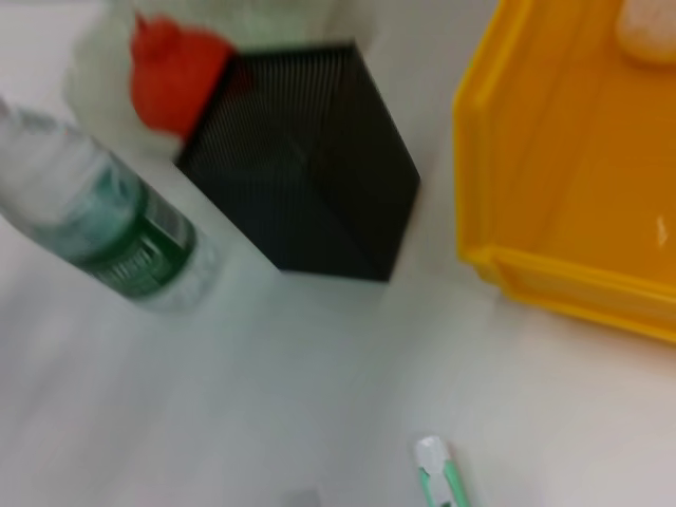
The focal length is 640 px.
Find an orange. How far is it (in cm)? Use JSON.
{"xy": [174, 69], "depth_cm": 42.3}
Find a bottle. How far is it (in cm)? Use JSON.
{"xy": [107, 233], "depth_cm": 32.1}
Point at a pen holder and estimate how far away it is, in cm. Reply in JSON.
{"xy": [307, 158], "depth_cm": 27.1}
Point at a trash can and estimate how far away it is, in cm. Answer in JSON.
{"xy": [560, 170], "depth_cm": 32.7}
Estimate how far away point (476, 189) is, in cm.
25.3
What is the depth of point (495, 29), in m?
0.246
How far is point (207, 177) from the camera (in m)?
0.296
